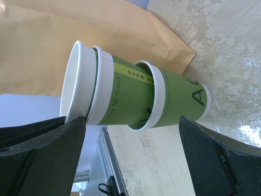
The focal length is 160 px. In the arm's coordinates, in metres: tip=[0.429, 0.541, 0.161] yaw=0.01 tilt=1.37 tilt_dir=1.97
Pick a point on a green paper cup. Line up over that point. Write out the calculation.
Green paper cup: at (130, 98)
Going straight down, the gripper lands at: (223, 126)
Offset right in the picture ≈ 0.001 m
Offset up in the picture ≈ 0.021 m
Picture right, in the arm's axes = (cos(yaw), sin(yaw)) = (cos(0.01), sin(0.01)) = (1.000, 0.010)
Picture up, in the arm's axes = (-sin(yaw), cos(yaw)) = (-0.010, 1.000)
Move = offset right · picture right + offset up · picture up = 0.001 · (1.000, 0.010) + 0.021 · (-0.010, 1.000) = (0.001, 0.021) m
Goal = tip + move = (0.429, 0.541) + (0.001, 0.021) = (0.430, 0.562) m
Length of the move = √(0.001² + 0.021²) = 0.021 m
Lined up already (within 0.02 m)? 0.021 ≥ 0.02, so no
